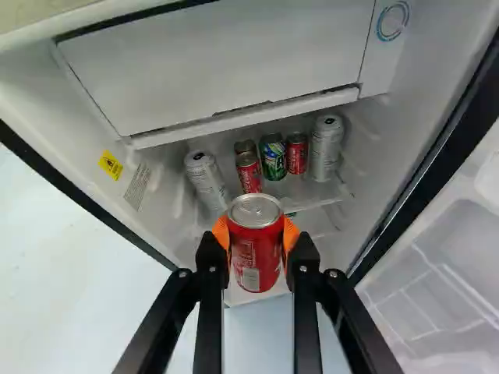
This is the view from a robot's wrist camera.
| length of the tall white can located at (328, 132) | 155mm |
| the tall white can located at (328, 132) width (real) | 66mm |
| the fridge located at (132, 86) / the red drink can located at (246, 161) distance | 268mm |
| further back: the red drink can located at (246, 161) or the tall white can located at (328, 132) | the red drink can |
